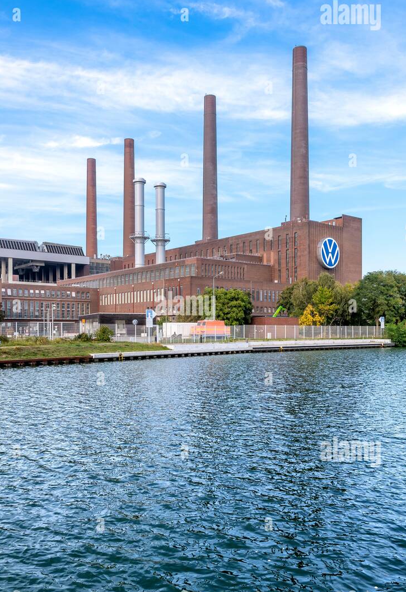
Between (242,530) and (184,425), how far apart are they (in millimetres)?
12034

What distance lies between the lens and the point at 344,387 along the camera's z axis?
38836 mm

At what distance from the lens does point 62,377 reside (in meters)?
46.3

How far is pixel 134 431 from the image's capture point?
72.8 ft

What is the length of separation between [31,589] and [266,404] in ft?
73.2

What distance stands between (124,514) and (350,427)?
13686 mm

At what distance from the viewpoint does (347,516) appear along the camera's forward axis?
12.6m

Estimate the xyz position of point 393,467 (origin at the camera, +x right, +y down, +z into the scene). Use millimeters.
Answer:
(6059, 5462, 17077)

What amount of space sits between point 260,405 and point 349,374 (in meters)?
21.3

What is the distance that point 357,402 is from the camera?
31476 mm

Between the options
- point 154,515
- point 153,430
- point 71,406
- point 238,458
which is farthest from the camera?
point 71,406

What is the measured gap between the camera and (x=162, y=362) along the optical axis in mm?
66397

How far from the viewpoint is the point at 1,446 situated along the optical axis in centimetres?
1944

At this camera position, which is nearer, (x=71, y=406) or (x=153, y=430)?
(x=153, y=430)

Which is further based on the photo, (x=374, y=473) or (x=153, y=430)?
(x=153, y=430)

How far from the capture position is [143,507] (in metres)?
13.1

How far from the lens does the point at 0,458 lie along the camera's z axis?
1760 cm

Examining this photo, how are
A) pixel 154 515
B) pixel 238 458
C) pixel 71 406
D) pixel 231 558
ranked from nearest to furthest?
pixel 231 558 < pixel 154 515 < pixel 238 458 < pixel 71 406

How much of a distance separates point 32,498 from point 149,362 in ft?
173

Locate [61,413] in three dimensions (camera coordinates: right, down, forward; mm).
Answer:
(-7084, 5929, 26652)

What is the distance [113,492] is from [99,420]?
35.9 ft

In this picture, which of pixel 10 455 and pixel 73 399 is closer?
pixel 10 455

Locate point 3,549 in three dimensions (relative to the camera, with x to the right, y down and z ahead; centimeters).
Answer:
(-408, 519, 1062)
